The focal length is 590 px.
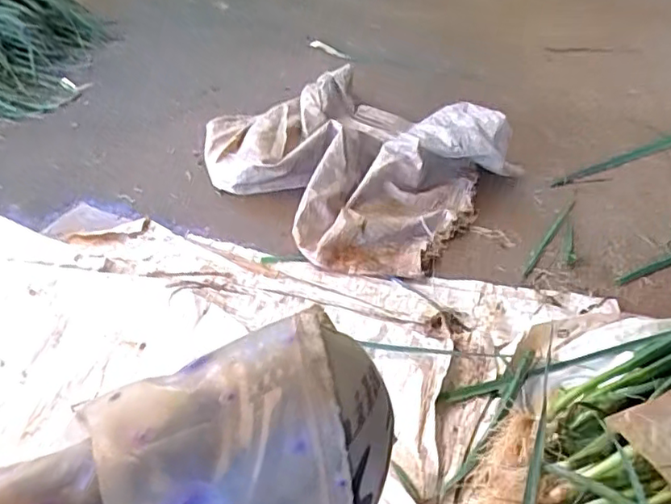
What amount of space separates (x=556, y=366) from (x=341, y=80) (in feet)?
2.378

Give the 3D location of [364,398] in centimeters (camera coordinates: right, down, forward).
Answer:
(1.6, 7.9, 31.9)

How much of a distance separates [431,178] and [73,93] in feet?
3.105

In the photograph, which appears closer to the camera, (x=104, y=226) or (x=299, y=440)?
(x=299, y=440)

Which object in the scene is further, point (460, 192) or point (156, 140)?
point (156, 140)

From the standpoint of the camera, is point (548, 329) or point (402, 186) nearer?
point (548, 329)

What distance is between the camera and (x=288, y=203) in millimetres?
1095

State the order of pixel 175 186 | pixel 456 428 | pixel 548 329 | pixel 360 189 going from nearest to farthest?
1. pixel 456 428
2. pixel 548 329
3. pixel 360 189
4. pixel 175 186

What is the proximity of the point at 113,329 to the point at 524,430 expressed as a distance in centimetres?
61.0

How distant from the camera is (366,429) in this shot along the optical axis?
316 millimetres

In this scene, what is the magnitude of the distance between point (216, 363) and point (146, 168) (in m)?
0.969

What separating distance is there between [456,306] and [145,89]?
992 mm

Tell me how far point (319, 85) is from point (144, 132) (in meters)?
0.401

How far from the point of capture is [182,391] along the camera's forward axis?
1.037ft

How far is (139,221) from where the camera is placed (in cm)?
108.4

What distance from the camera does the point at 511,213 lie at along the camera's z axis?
1.057 m

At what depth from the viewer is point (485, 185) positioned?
1.093 m

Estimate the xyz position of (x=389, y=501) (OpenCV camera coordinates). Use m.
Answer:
(0.060, 0.274, 0.649)

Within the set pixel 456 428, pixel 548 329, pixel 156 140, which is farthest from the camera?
pixel 156 140

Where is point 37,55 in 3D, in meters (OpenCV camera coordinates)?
(-0.766, -0.505, 1.551)

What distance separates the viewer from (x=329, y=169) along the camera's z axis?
1.048 metres

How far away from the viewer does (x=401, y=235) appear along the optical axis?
3.243 feet

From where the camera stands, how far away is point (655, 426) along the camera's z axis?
582 millimetres
